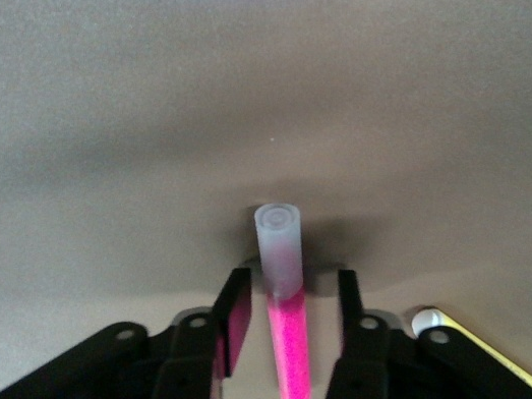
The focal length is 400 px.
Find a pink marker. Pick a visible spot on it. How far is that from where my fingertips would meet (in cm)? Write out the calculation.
Where the fingertips would meet: pixel (292, 308), depth ≈ 16.4 cm
Pink marker: pixel (277, 220), depth ≈ 13.6 cm
Ahead = object depth - fingertip depth = 13.6 - 16.4 = -2.8 cm
Right of the fingertips ≈ -0.3 cm
Down from the fingertips ≈ -4.1 cm
Distance = √(ahead² + right² + down²) = √((-2.8)² + (-0.3)² + (-4.1)²) = 5.0 cm
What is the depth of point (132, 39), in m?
0.106
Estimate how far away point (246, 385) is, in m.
0.210
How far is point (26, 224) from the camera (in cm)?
14.4
